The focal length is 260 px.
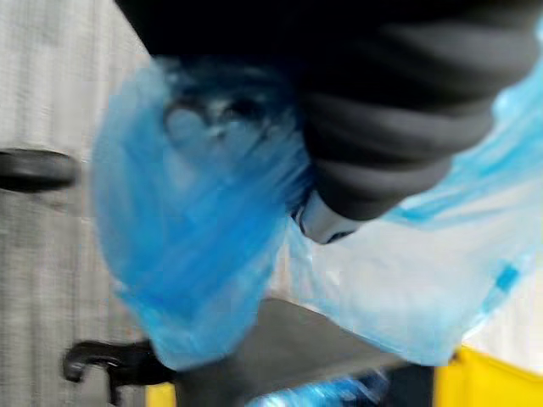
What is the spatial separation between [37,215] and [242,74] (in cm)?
57.1

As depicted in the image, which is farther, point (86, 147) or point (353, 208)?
point (86, 147)

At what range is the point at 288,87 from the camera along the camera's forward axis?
0.07 m

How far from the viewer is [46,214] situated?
0.46m

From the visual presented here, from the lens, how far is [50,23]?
1.543 feet

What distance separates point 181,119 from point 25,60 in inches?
23.91

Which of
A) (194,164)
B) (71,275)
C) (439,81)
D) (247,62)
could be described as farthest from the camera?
(71,275)

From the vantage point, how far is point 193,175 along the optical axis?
10.1 cm

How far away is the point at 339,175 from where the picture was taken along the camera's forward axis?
67 mm

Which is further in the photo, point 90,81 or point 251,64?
point 90,81

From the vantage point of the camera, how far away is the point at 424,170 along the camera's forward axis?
0.199 feet

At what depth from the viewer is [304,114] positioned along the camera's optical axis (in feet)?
0.23

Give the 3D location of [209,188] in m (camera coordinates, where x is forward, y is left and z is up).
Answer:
(0.103, 0.028, 0.009)

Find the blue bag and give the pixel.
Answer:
(190,246)

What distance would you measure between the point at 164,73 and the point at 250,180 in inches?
1.76

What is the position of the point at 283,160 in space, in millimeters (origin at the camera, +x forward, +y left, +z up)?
(95, -1, 18)

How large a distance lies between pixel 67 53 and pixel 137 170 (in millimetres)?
565

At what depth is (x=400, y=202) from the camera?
0.238ft
